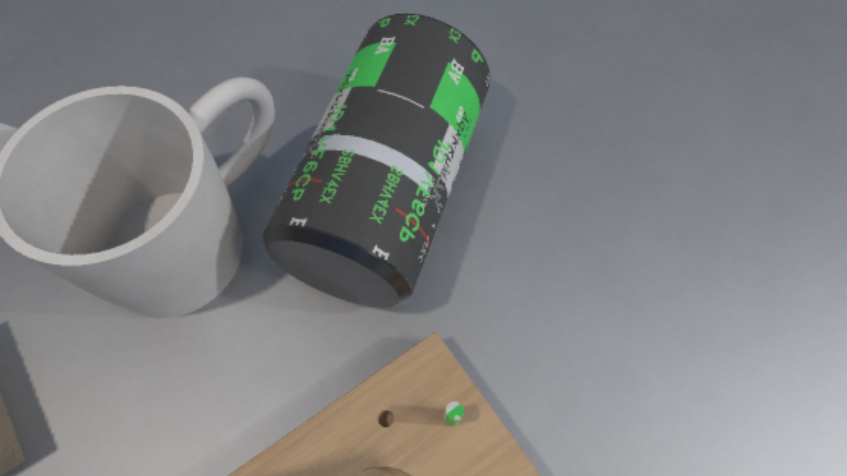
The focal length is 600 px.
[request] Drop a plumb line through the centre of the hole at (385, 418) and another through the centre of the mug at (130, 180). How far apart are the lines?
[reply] Around 13.0cm
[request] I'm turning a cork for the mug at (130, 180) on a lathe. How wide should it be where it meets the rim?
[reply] Around 6.8cm
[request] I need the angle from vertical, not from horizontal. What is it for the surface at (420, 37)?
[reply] Around 88°
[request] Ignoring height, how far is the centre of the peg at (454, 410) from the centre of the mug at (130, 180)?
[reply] Around 15.2cm
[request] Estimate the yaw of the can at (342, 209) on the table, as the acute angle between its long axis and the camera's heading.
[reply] Around 17°
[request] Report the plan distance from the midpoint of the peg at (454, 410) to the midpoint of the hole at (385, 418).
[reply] Around 2.6cm
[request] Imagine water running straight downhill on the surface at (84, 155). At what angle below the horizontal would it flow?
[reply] Around 87°
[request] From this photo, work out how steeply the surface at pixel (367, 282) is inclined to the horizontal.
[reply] Around 90°
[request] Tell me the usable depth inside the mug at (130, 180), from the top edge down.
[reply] Around 7.2cm
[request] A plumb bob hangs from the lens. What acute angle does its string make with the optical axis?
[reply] Around 24°
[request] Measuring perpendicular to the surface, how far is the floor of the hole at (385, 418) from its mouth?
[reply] Around 0.8cm
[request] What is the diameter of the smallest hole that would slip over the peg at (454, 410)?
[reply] Around 0.7cm
